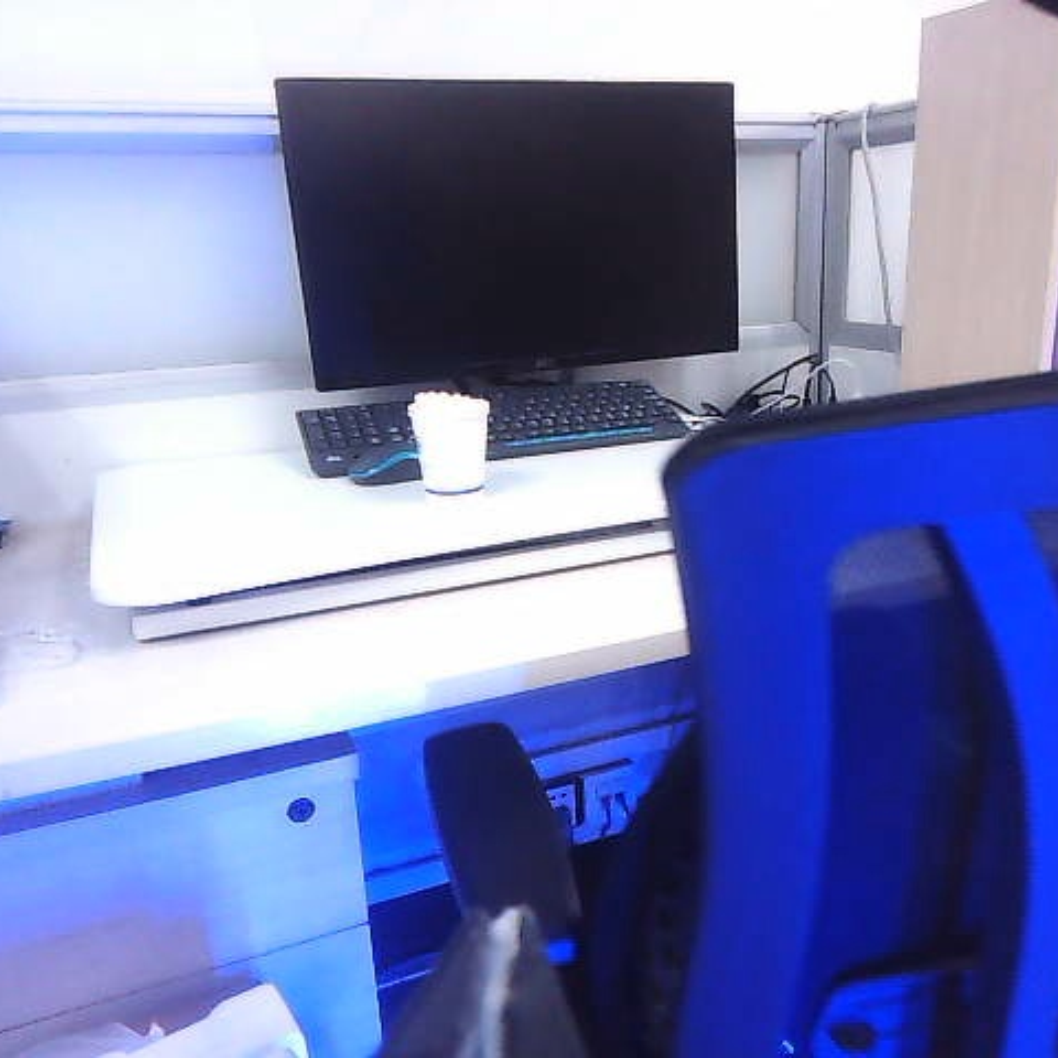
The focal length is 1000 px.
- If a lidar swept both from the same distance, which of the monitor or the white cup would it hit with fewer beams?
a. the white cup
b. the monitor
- a
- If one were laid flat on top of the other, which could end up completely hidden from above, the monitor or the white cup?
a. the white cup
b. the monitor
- a
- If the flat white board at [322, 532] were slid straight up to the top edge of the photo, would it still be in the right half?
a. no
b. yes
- a
